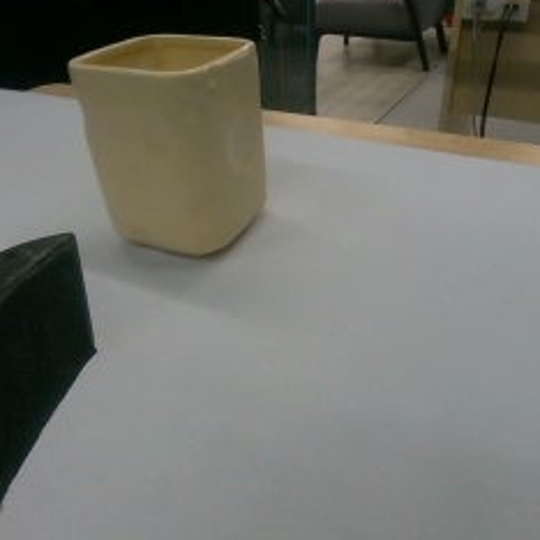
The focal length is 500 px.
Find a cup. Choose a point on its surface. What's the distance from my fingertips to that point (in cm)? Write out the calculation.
Where the fingertips would meet: pixel (341, 292), depth ≈ 11.2 cm
Cup: pixel (167, 91), depth ≈ 24.3 cm
Ahead = object depth - fingertip depth = 24.3 - 11.2 = 13.1 cm
Right of the fingertips ≈ -7.4 cm
Down from the fingertips ≈ -9.0 cm
Distance = sqrt(ahead^2 + right^2 + down^2) = sqrt(13.1^2 + (-7.4)^2 + (-9.0)^2) = 17.5 cm
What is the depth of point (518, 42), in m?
1.397
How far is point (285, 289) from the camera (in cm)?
28.2
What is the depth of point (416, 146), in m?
0.500
